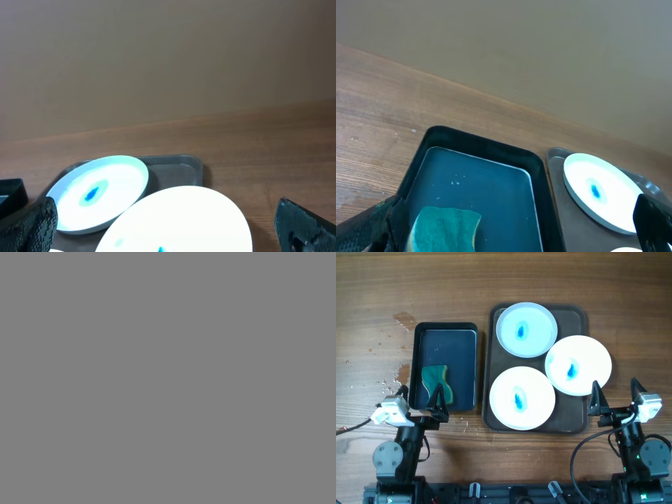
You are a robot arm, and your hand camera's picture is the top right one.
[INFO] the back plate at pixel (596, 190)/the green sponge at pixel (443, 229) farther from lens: the back plate
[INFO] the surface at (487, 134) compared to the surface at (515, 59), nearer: the surface at (487, 134)
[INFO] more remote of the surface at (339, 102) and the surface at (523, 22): the surface at (523, 22)
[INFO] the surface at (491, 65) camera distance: 579 millimetres
